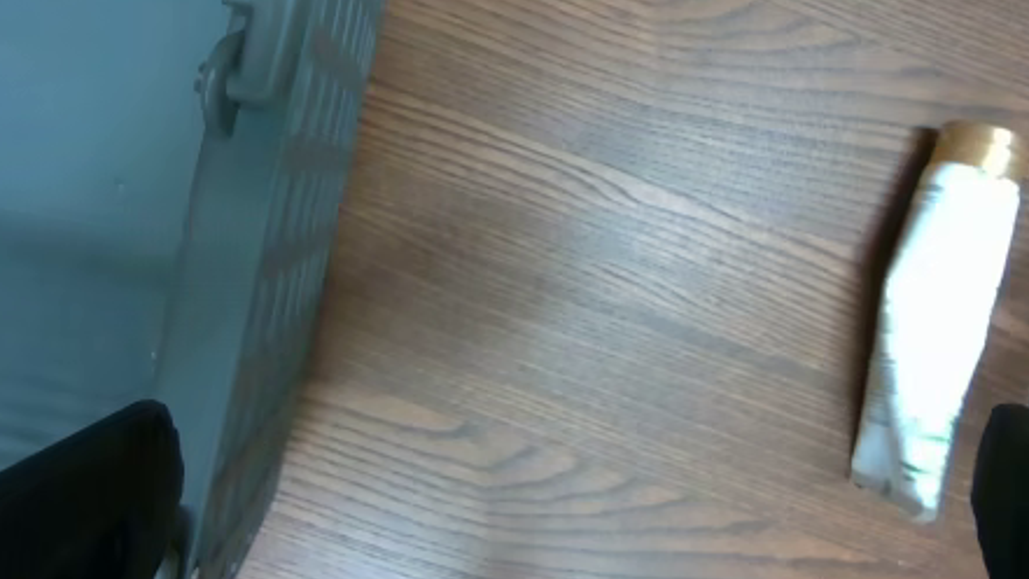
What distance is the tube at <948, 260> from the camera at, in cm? 40.9 centimetres
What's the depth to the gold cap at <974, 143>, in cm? 42.5 centimetres
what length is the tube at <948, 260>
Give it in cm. 21.6 centimetres
